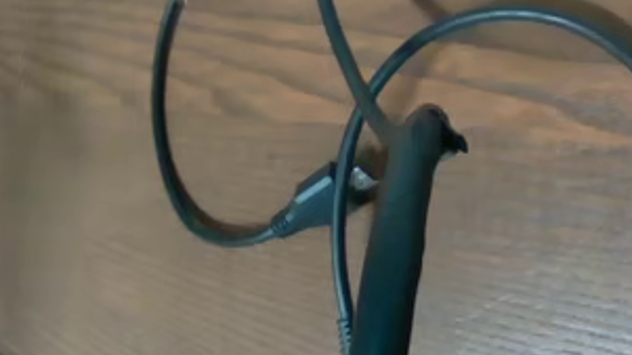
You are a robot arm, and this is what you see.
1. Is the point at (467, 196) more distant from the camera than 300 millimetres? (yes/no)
No
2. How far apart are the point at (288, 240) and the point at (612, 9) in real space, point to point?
Around 156 millimetres
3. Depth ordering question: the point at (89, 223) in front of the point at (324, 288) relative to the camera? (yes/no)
No
